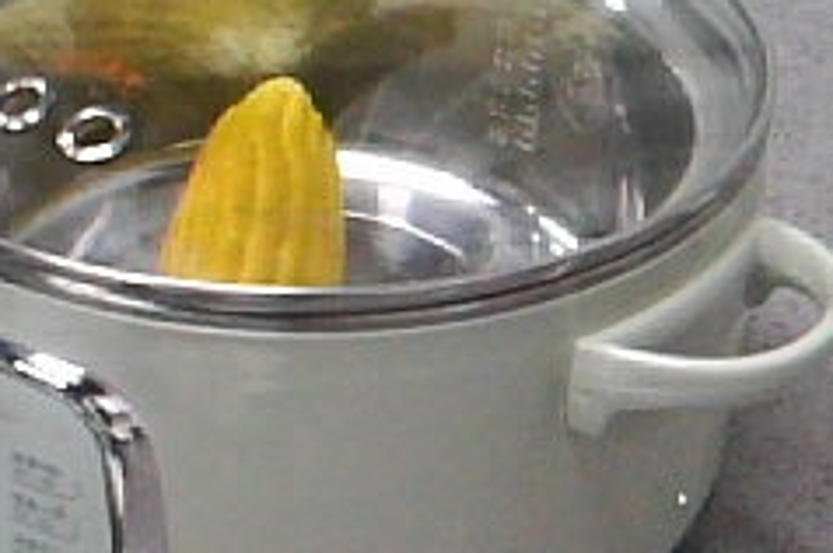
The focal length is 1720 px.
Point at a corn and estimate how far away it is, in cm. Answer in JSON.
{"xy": [260, 211], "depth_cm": 45.7}
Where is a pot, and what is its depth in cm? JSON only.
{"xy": [351, 491], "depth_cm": 36.8}
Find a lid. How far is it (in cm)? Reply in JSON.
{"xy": [19, 71], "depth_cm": 48.4}
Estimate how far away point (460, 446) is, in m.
0.367
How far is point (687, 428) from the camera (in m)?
0.410
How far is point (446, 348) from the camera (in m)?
0.351
